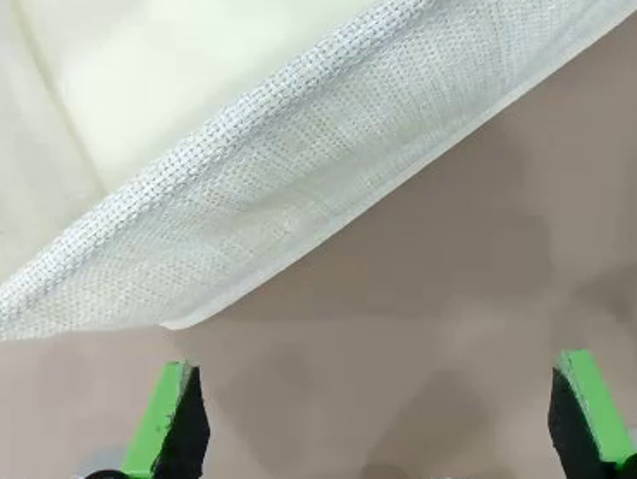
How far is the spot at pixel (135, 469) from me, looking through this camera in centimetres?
10.6 cm
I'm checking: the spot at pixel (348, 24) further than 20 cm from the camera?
Nope
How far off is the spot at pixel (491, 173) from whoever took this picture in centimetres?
23.2 cm
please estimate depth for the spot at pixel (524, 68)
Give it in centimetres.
18.6 cm
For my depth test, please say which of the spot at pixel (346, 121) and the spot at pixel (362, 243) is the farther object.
The spot at pixel (362, 243)
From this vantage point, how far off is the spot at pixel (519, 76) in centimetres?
19.4 cm
